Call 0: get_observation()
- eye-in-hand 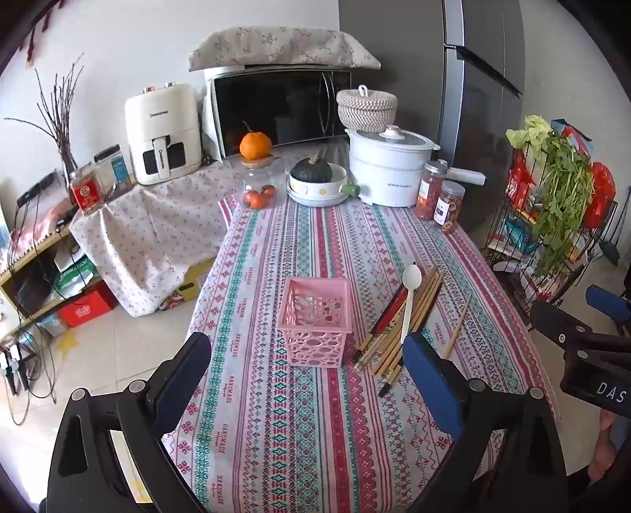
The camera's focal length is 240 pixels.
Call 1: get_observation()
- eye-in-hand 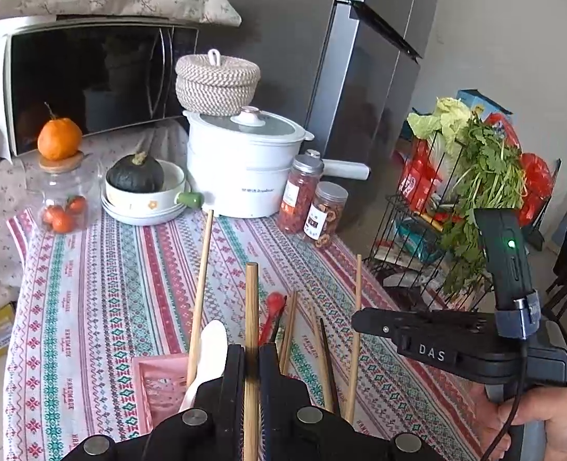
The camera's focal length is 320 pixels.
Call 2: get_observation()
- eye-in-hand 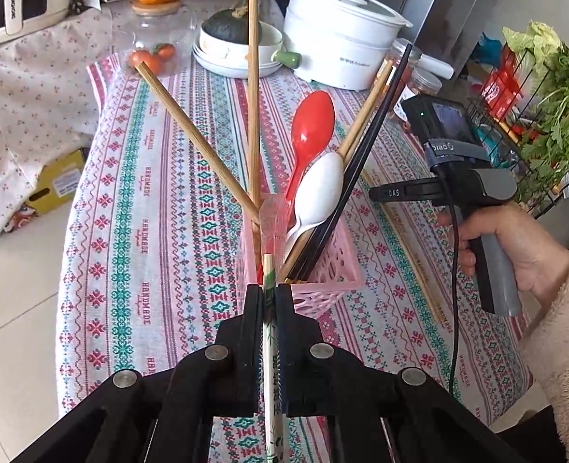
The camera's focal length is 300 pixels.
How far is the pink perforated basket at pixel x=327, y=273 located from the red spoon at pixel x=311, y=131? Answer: 112 mm.
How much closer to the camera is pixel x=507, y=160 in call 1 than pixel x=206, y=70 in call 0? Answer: 127 mm.
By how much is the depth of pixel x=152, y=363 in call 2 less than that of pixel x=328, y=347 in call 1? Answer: 202 mm.
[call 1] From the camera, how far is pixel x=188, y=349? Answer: 362 mm.
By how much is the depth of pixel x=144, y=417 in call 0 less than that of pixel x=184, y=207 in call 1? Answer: 543 mm.
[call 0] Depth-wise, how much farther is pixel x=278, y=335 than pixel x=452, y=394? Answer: 288 mm.
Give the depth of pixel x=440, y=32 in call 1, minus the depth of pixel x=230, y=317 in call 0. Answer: 2021 mm.
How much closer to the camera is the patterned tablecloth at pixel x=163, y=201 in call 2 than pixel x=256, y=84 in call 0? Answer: 217 mm.
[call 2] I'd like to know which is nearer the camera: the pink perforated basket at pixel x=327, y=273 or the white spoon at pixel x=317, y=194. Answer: The white spoon.
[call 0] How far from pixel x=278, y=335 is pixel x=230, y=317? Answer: 90 mm.
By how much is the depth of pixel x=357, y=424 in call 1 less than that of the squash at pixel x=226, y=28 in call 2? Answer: 85 mm.
